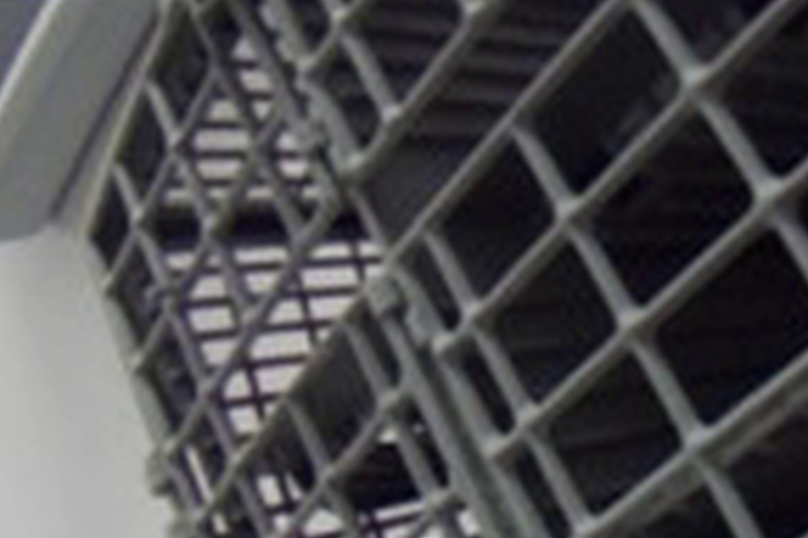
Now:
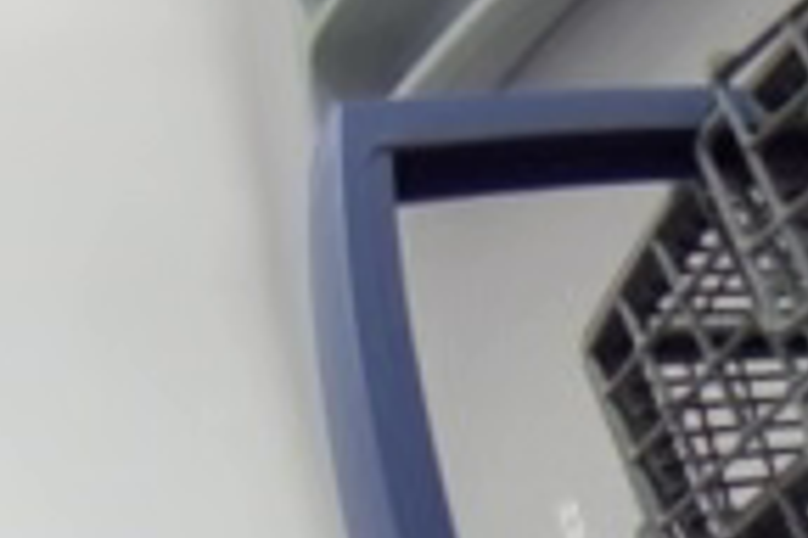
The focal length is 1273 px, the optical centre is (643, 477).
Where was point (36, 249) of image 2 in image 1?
out of view
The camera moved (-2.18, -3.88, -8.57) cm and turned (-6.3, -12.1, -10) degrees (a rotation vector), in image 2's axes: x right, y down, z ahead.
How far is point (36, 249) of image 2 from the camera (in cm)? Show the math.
Match in image 1: out of view, so can't triangulate
Depth by eye ≈ 75.2 cm
